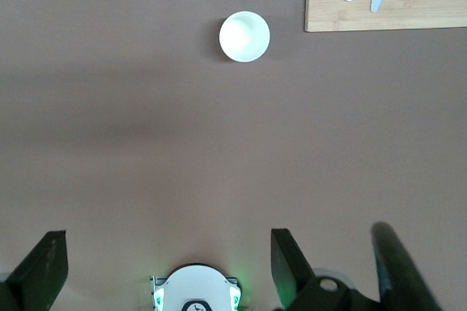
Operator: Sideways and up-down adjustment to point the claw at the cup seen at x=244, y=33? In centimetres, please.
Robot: 10.0 right, then 13.4 up
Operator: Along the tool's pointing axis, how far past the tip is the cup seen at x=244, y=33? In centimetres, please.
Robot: 41.2
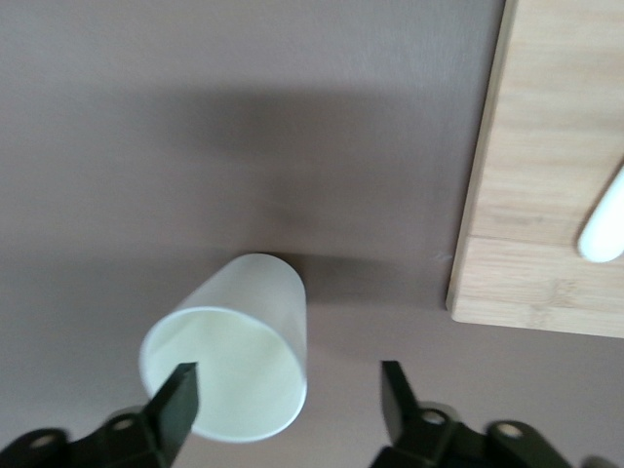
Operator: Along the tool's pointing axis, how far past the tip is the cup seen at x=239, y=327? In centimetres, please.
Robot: 6.6
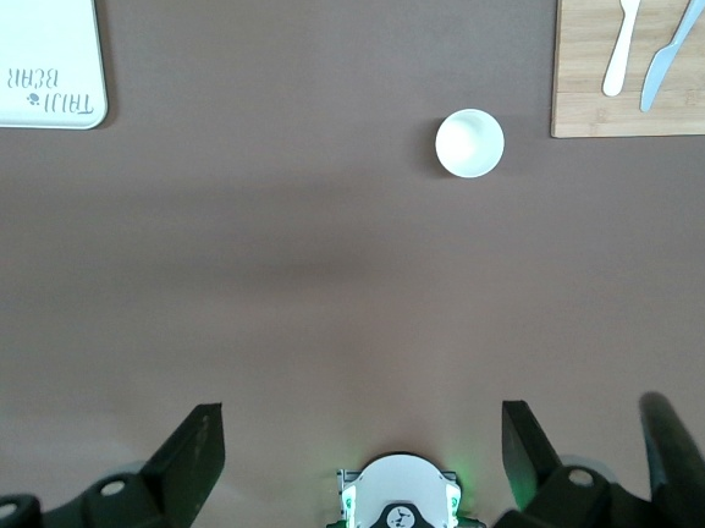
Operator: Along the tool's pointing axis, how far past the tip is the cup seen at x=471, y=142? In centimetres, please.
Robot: 41.5
